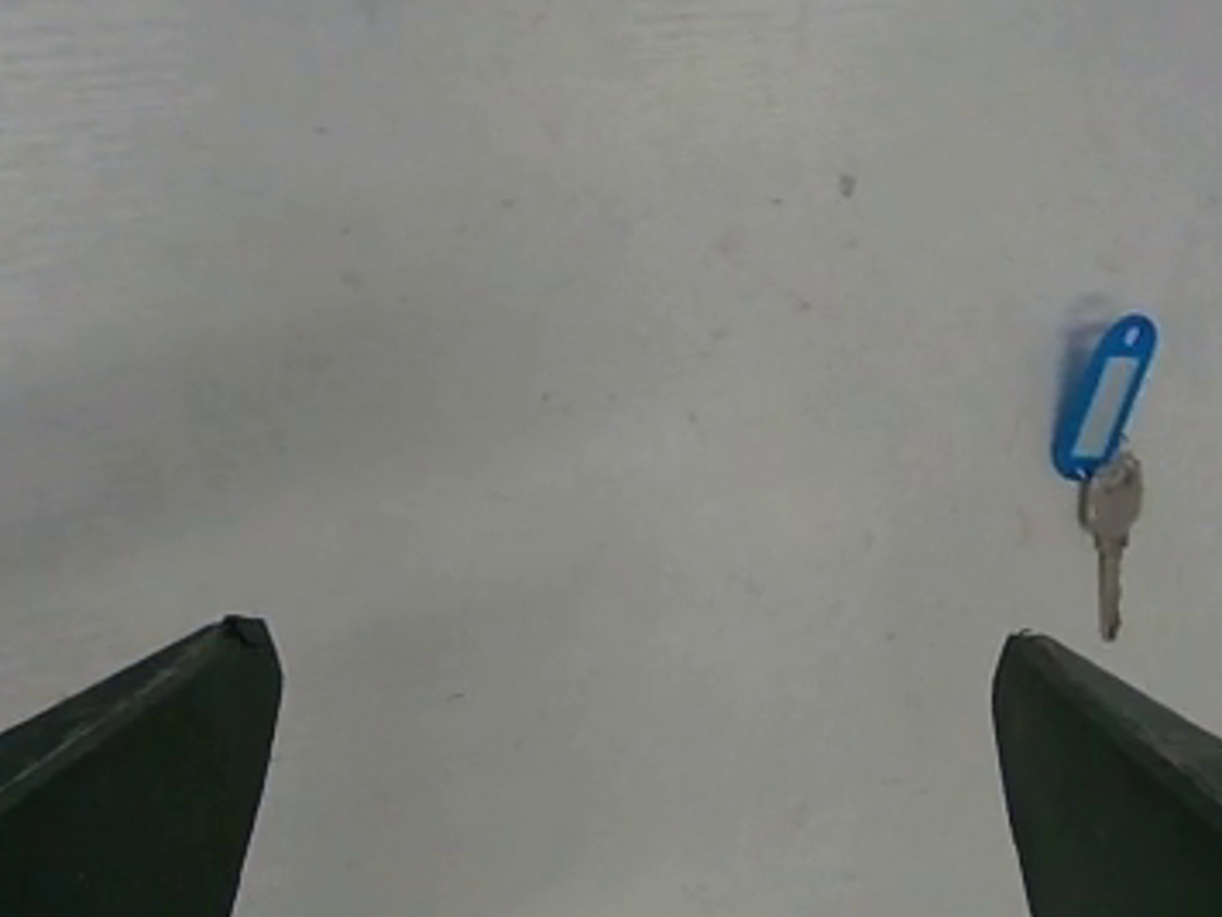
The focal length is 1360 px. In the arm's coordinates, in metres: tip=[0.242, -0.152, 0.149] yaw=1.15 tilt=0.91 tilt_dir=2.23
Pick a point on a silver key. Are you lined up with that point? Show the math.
Silver key: pixel (1110, 503)
Spot straight below the gripper: (298, 518)
Gap right in the picture ~ 0.227 m
Gap up in the picture ~ -0.010 m
Picture right, in the arm's axes = (cos(yaw), sin(yaw)) = (cos(1.15), sin(1.15)) = (0.408, 0.913)
Picture up, in the arm's axes = (-sin(yaw), cos(yaw)) = (-0.913, 0.408)
Move = gap right * picture right + gap up * picture up = 0.227 * (0.408, 0.913) + (-0.010) * (-0.913, 0.408) = (0.102, 0.203) m
Goal = tip + move = (0.242, -0.152) + (0.102, 0.203) = (0.344, 0.051) m
Distance to move = sqrt(0.102**2 + 0.203**2) = 0.227 m
Lined up (within 0.02 m)? 0.227 >= 0.02, so no
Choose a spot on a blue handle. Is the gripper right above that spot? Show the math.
Blue handle: pixel (1096, 417)
Spot straight below the gripper: (298, 518)
Gap right in the picture ~ 0.213 m
Gap up in the picture ~ 0.015 m
Picture right, in the arm's axes = (cos(yaw), sin(yaw)) = (cos(1.15), sin(1.15)) = (0.408, 0.913)
Picture up, in the arm's axes = (-sin(yaw), cos(yaw)) = (-0.913, 0.408)
Move = gap right * picture right + gap up * picture up = 0.213 * (0.408, 0.913) + 0.015 * (-0.913, 0.408) = (0.073, 0.201) m
Goal = tip + move = (0.242, -0.152) + (0.073, 0.201) = (0.315, 0.049) m
Distance to move = sqrt(0.073**2 + 0.201**2) = 0.214 m
Lined up (within 0.02 m)? 0.214 >= 0.02, so no
